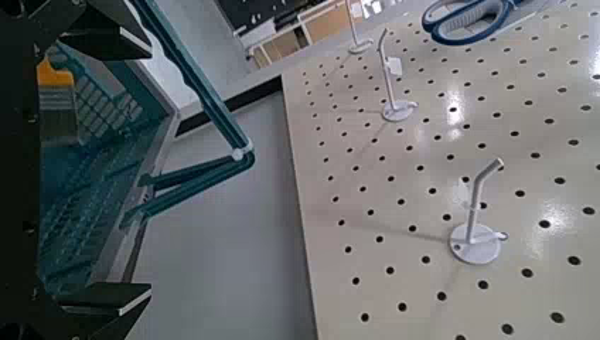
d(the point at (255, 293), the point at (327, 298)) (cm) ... 9.5
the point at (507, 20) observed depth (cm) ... 25.2
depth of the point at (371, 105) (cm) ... 37.6
